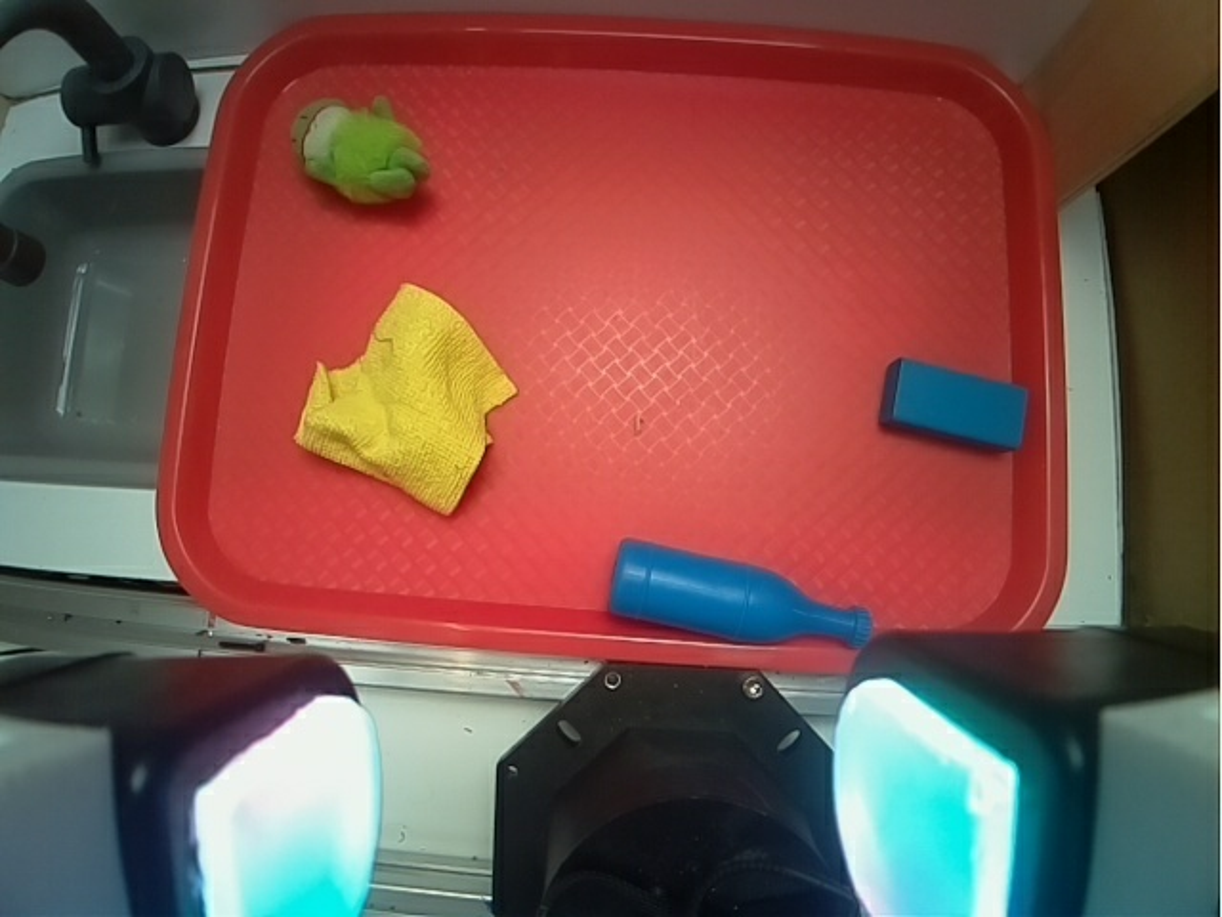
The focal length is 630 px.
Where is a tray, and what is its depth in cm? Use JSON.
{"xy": [191, 554], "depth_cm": 29.3}
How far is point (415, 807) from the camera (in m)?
0.297
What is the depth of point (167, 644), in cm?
31.3
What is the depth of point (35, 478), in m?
0.325
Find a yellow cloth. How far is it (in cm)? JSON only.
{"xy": [405, 394], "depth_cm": 29.6}
